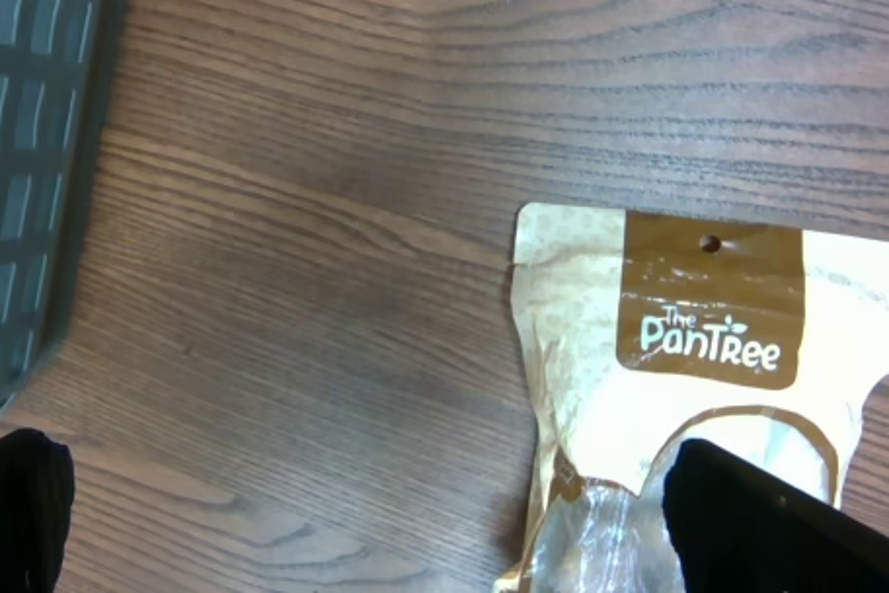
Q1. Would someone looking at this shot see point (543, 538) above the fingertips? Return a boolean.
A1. False

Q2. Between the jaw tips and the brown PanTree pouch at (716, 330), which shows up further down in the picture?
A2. The jaw tips

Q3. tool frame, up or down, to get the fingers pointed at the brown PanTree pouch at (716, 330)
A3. Down

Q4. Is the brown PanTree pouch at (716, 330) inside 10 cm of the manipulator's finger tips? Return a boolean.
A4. False

